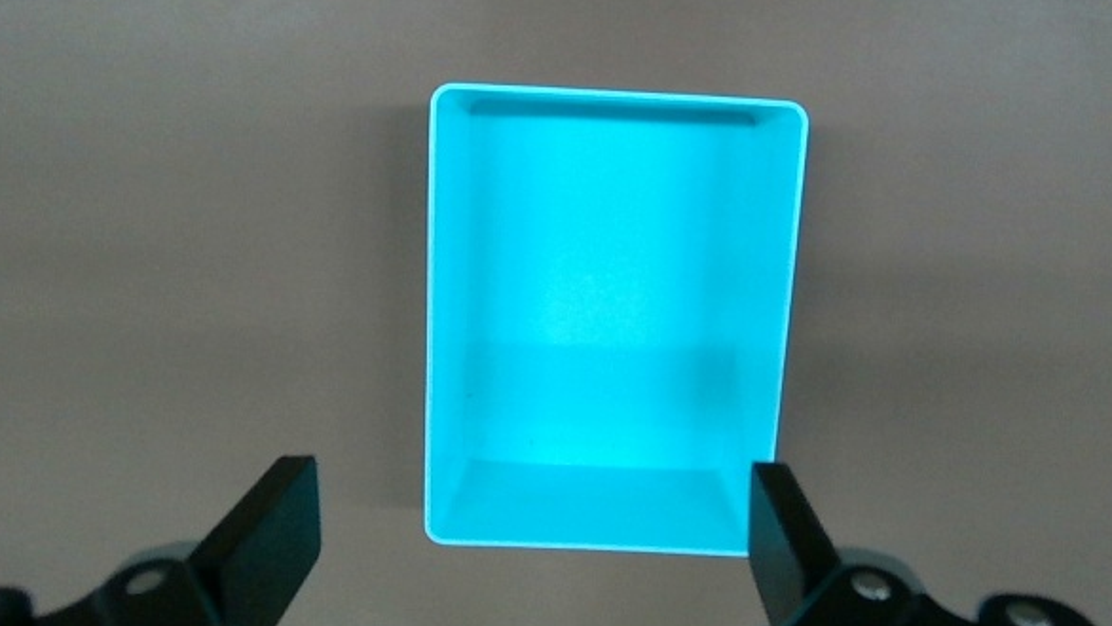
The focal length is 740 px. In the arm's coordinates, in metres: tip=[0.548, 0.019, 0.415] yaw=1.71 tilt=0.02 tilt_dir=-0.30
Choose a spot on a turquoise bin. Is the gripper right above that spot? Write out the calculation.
Turquoise bin: pixel (611, 230)
Going straight down, the gripper lands at: (574, 222)
Gap right in the image ~ 0.027 m
Gap up in the image ~ -0.007 m
Image right, in the arm's axes = (cos(yaw), sin(yaw)) = (cos(1.71), sin(1.71)) = (-0.139, 0.990)
Image up, in the arm's axes = (-sin(yaw), cos(yaw)) = (-0.990, -0.139)
Move = gap right * image right + gap up * image up = 0.027 * (-0.139, 0.990) + (-0.007) * (-0.990, -0.139) = (0.003, 0.028) m
Target = tip + move = (0.548, 0.019) + (0.003, 0.028) = (0.551, 0.047) m
Length of the move = sqrt(0.003**2 + 0.028**2) = 0.028 m
Lined up (within 0.02 m)? 0.028 >= 0.02, so no
